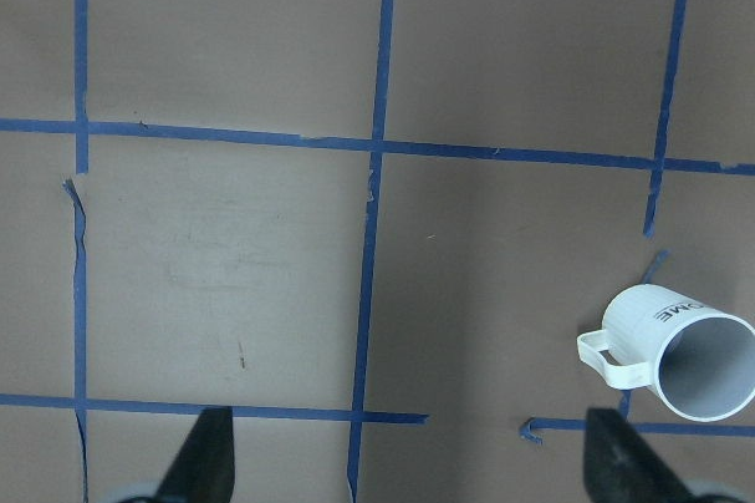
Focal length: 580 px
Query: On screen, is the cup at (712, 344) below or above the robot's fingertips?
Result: above
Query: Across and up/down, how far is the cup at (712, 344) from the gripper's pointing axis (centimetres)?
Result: right 26.5 centimetres; down 7.9 centimetres
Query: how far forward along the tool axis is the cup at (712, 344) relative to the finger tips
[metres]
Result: about 0.293 metres
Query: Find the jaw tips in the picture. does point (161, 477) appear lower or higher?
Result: lower
